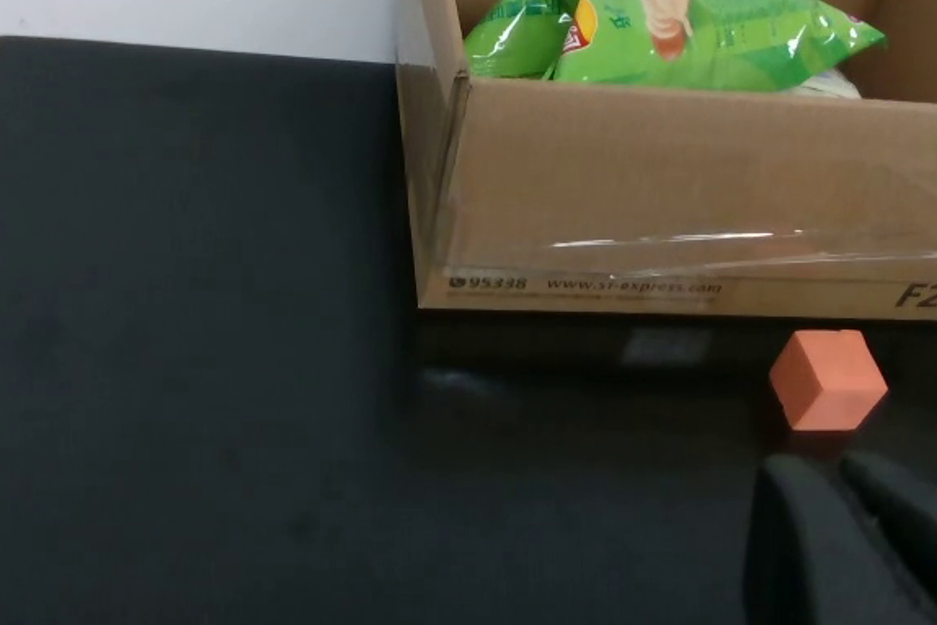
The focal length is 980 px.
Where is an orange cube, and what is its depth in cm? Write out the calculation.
Pixel: (826, 381)
Endpoints: (828, 330), (828, 431)
Size in pixels = 431 - 330 = 101 px
Physical size: about 5.2 cm
Depth = focal length * physical size / size in pixels = 980 * 5.2 / 101 = 50.5 cm
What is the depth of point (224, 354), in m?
0.481
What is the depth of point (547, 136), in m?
0.429
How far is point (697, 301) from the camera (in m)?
0.529
